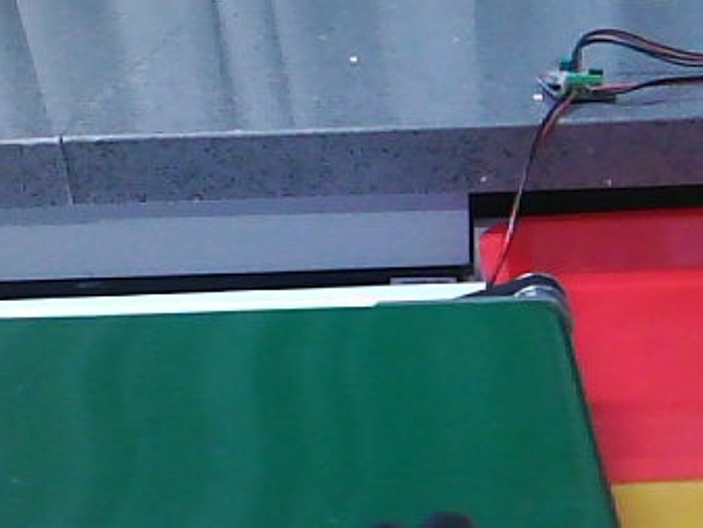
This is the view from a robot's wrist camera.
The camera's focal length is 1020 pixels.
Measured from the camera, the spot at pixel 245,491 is 31.9 cm away.
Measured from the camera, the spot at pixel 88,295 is 65.0 cm away.
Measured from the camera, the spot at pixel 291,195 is 58.7 cm away.
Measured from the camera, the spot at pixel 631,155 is 55.6 cm away.
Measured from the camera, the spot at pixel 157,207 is 61.7 cm away.
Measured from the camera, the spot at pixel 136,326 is 42.6 cm away.
